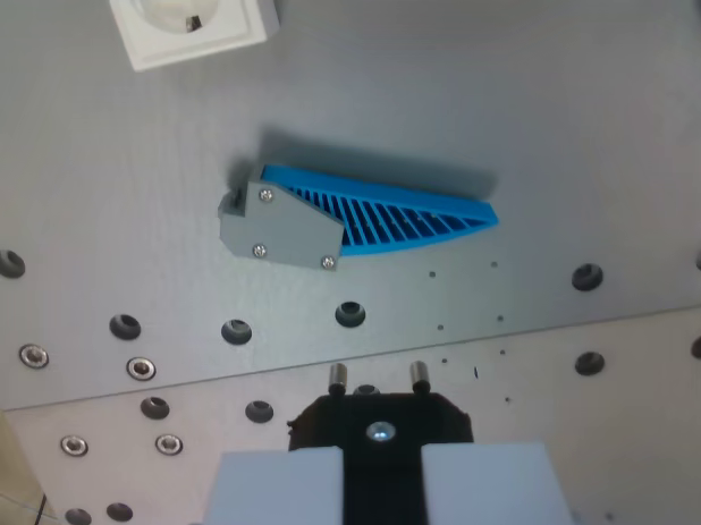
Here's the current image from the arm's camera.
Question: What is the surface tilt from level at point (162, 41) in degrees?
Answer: 7°.

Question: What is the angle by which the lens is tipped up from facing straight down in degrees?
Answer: 26°.

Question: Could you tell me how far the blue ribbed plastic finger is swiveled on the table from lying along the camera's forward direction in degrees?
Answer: 80°.

